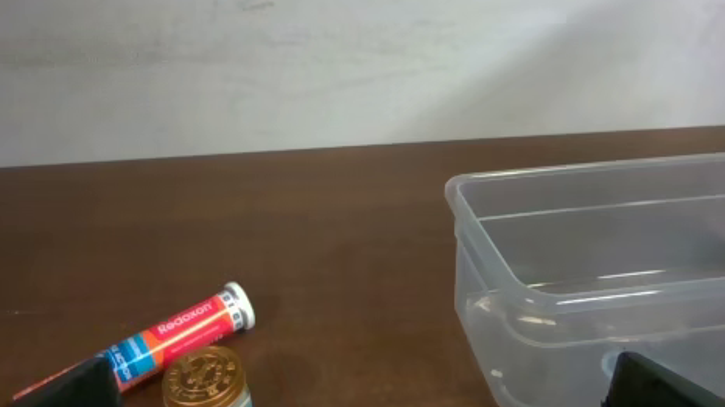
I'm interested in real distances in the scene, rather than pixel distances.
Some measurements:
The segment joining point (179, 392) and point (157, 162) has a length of 39.8 cm.
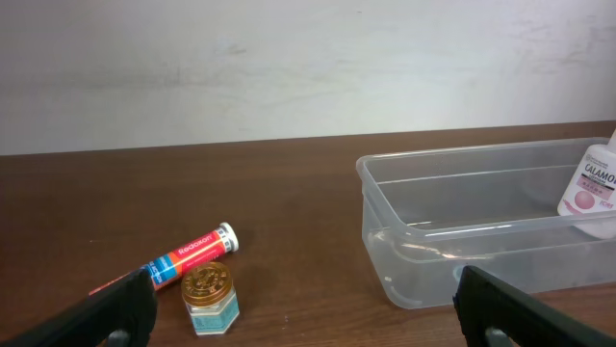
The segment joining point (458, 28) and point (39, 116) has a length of 76.8 cm.
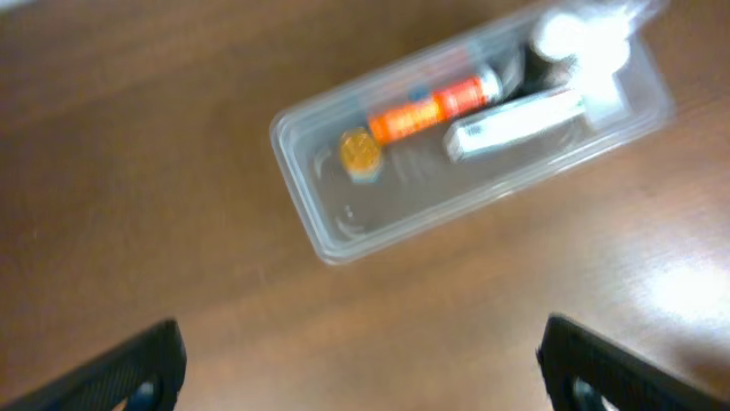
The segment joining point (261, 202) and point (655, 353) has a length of 45.4 cm.
